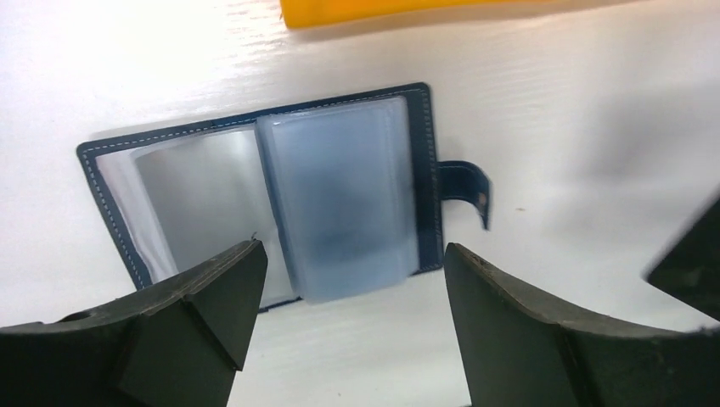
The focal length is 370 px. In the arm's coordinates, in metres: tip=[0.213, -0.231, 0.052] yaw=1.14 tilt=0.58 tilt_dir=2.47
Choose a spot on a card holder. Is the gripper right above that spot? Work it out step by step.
Card holder: pixel (316, 177)
Where the gripper would land: (345, 219)
Gap right in the picture ~ -0.014 m
Gap up in the picture ~ 0.022 m
Picture right, in the arm's axes = (cos(yaw), sin(yaw)) = (cos(1.14), sin(1.14)) = (0.418, 0.909)
Picture up, in the arm's axes = (-sin(yaw), cos(yaw)) = (-0.909, 0.418)
Move = gap right * picture right + gap up * picture up = -0.014 * (0.418, 0.909) + 0.022 * (-0.909, 0.418) = (-0.026, -0.004) m
New position = tip + move = (0.213, -0.231) + (-0.026, -0.004) = (0.187, -0.235) m
Distance to move = sqrt((-0.026)**2 + (-0.004)**2) = 0.026 m
Lined up (within 0.02 m)? 0.026 >= 0.02, so no
